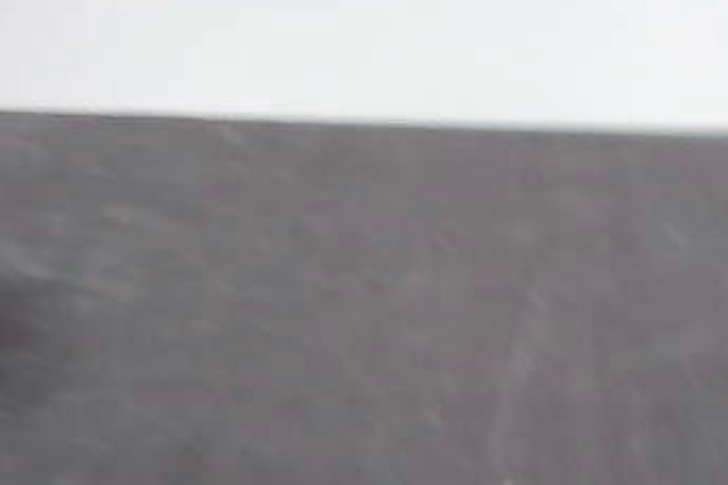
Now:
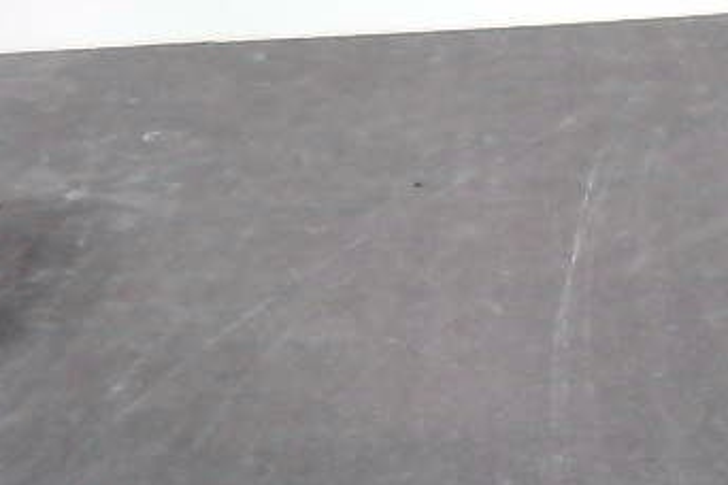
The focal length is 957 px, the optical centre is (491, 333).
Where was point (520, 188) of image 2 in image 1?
[470, 297]
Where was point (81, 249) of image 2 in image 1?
[42, 333]
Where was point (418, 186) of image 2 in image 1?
[374, 286]
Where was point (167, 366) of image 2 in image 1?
[117, 464]
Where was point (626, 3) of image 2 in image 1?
[585, 112]
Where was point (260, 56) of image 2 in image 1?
[231, 136]
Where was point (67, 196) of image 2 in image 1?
[32, 274]
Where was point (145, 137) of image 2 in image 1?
[114, 215]
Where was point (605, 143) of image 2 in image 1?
[554, 256]
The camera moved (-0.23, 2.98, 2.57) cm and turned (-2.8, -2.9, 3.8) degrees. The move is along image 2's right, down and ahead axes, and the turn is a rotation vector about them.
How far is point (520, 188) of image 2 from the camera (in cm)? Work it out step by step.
Same point in image 1: (470, 297)
Lens distortion: small
Corrected for the turn = (470, 297) rotated by (2.8, 2.9, -3.8) degrees = (515, 250)
Parallax in y = 250 - 188 = 62 px
Pixels from centre = 250 - 333 = -83 px
Depth = (focal length * move down - pixels from centre * move ahead) / parallax = (957 * 2.98 - (-83) * 2.57) / 62 = (2851.86 - (-213.31)) / 62 = 3065.17 / 62 = 49.4 cm
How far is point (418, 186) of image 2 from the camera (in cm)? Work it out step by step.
Same point in image 1: (374, 286)
Lens distortion: small
Corrected for the turn = (374, 286) rotated by (2.8, 2.9, -3.8) degrees = (418, 246)
Parallax in y = 246 - 186 = 60 px
Pixels from centre = 246 - 333 = -87 px
Depth = (focal length * move down - pixels from centre * move ahead) / parallax = (957 * 2.98 - (-87) * 2.57) / 60 = (2851.86 - (-223.59)) / 60 = 3075.45 / 60 = 51.3 cm
